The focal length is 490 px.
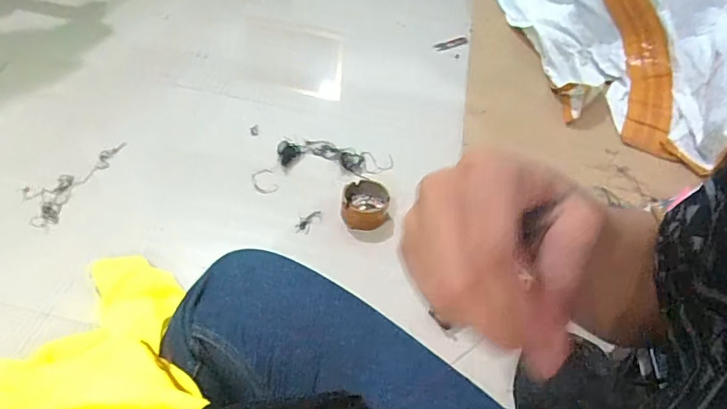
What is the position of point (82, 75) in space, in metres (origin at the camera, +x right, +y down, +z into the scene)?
(-0.703, -0.323, 1.233)

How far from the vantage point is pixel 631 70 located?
1447 millimetres

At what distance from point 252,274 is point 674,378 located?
388 mm

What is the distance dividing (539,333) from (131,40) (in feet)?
4.168

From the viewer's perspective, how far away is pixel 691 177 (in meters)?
1.086

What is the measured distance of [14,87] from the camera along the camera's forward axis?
3.947 ft

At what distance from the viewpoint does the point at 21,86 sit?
1209 millimetres

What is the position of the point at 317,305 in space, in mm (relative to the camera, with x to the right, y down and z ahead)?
(-49, 107, 526)

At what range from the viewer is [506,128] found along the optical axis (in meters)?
1.228

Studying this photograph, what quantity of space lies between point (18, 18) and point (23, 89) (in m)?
0.167

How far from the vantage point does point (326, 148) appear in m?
0.992

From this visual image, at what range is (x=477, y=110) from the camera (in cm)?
114.1

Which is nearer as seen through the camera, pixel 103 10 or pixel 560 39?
pixel 103 10

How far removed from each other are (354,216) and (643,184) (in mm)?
661

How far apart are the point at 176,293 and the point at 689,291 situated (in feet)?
2.060

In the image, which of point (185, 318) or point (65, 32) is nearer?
point (185, 318)

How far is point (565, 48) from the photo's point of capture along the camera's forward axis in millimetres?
1430

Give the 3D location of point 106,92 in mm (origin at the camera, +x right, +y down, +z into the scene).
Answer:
(-670, -291, 1283)

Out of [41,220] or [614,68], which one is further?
[614,68]

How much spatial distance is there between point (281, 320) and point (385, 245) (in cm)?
38.4

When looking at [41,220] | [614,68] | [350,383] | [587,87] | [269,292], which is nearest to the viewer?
[350,383]

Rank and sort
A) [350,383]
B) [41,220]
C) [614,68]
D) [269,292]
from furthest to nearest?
[614,68] → [41,220] → [269,292] → [350,383]

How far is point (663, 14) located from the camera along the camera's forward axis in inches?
52.24
